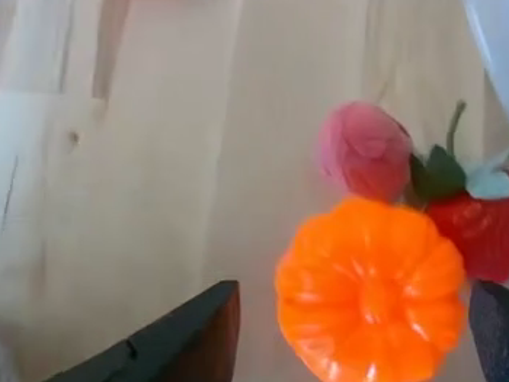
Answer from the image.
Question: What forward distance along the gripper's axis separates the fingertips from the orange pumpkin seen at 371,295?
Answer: About 10 mm along the axis.

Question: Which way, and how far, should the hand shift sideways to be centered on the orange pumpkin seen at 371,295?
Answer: Looks like 2 mm right.

